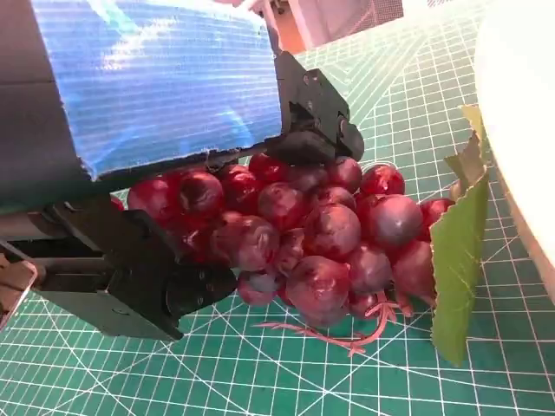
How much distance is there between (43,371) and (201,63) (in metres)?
0.20

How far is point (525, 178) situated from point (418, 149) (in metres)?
0.10

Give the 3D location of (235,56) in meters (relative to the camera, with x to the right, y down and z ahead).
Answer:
(-0.008, -0.030, 0.066)

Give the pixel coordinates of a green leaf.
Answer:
[460,261]

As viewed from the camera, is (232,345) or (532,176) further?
(232,345)

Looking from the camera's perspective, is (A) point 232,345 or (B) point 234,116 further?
(A) point 232,345

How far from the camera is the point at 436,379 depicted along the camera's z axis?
108mm

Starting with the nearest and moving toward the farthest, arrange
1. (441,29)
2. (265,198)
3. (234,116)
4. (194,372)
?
(234,116) → (265,198) → (194,372) → (441,29)

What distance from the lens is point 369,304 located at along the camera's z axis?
11.8cm

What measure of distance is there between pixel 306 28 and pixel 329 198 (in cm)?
210.5

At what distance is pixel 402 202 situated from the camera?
0.11m

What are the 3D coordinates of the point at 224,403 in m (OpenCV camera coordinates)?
(-0.020, 0.076, 0.133)

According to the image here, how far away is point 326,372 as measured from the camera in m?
0.12

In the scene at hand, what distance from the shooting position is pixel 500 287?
0.12 metres

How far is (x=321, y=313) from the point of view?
10.3 centimetres

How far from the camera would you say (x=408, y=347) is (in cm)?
11.8

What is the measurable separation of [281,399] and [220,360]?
34mm

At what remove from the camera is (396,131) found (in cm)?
19.4
